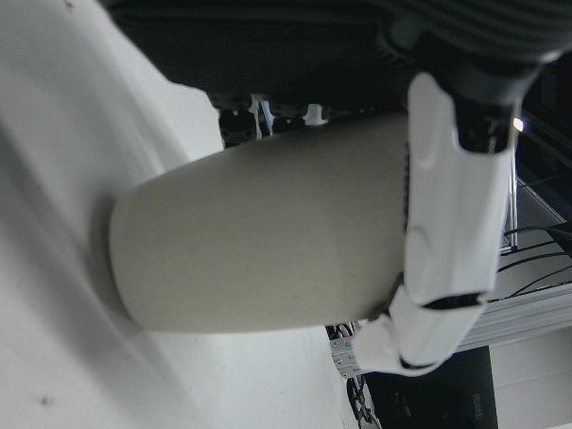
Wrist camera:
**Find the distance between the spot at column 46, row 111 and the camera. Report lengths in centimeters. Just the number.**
14.2

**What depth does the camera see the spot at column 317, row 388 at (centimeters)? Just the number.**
49.9

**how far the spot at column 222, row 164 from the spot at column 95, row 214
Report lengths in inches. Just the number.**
2.2

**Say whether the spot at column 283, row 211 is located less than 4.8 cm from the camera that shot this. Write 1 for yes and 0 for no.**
0

